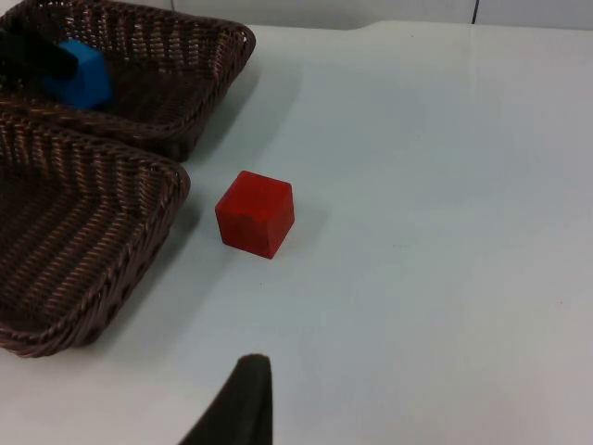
- Which would the camera see as farther away: the red cube at (256, 213) or the surface at (561, 95)?
A: the surface at (561, 95) B: the red cube at (256, 213)
- A
- What's the depth of the surface at (361, 362) in this frame?
A: 11.7in B: 16.6in C: 33.6in D: 23.6in
- B
- Where along the depth axis is the surface at (338, 108), counting from the camera?
A: 24.3in B: 36.1in
- A
- How far is the surface at (86, 106) from me, looking through this camera?
A: 23.1in B: 76.8in C: 42.1in D: 12.7in
- A
- Let me know the depth of the surface at (397, 342).
A: 29.4in B: 9.8in C: 17.0in D: 50.9in
- C
- the depth at the surface at (179, 184)?
A: 77.7in B: 37.4in C: 18.0in D: 8.7in
- C
